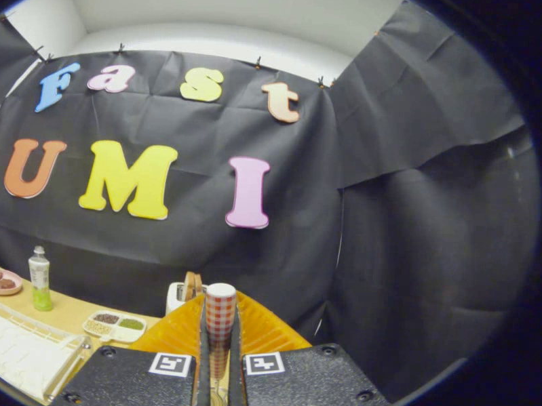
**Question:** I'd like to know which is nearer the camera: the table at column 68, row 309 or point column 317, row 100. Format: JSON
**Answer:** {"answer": "table at column 68, row 309"}

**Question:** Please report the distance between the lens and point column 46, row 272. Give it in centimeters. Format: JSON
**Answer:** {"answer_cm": 30}

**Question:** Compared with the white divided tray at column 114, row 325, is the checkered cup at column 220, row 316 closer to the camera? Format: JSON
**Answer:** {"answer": true}

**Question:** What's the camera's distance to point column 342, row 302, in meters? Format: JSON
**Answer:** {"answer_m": 0.72}

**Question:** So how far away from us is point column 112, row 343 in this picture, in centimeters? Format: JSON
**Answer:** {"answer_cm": 29}

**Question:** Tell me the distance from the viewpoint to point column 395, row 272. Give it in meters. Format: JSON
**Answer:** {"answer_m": 0.54}

